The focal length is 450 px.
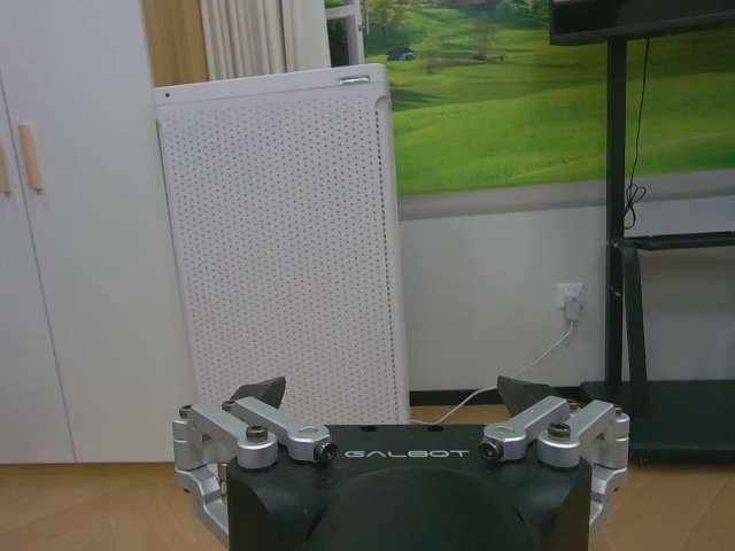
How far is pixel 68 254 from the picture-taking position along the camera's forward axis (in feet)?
3.900

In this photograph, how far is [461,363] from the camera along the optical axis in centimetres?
164.2

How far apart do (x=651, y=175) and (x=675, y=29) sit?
43.4 centimetres

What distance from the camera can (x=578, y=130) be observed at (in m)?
1.461

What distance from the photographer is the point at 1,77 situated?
3.693 feet

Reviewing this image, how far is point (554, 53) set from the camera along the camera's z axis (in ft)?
4.694

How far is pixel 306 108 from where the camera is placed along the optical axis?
102.3cm

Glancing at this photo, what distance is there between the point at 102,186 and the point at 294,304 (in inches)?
23.04

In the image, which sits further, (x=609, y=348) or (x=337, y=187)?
(x=609, y=348)

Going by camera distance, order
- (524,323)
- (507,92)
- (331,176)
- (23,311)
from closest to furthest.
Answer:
(331,176) → (23,311) → (507,92) → (524,323)

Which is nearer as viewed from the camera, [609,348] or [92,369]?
[92,369]

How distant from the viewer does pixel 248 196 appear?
1.068 metres

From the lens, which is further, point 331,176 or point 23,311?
point 23,311

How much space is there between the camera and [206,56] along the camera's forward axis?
1.353 m

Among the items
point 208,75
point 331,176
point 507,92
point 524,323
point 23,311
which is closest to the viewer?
point 331,176

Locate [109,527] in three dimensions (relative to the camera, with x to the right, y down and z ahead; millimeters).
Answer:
(-648, 609, 1116)

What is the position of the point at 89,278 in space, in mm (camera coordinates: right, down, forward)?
(-748, -13, 1194)

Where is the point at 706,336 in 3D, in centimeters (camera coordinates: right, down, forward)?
(114.9, 18.3, 152.7)

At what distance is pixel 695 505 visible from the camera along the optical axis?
3.450ft

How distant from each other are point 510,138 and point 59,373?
1.541 metres

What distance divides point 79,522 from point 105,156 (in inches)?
36.67

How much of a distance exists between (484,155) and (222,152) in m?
0.866

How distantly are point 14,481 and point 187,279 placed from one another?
878 millimetres
